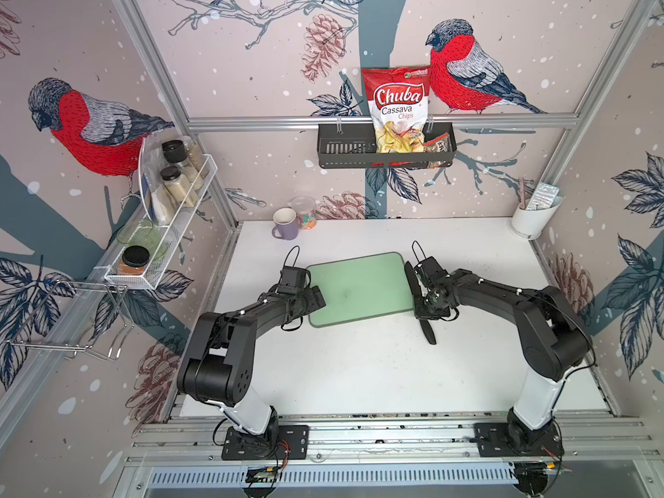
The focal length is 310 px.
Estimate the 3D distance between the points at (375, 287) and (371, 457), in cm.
46.9
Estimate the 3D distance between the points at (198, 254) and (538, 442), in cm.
109.0
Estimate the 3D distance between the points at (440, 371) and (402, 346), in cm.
12.3
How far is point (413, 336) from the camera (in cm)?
91.8
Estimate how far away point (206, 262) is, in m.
1.142
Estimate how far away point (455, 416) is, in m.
0.802
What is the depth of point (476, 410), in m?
0.805
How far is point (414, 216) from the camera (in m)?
1.256
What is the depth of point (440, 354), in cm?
88.6
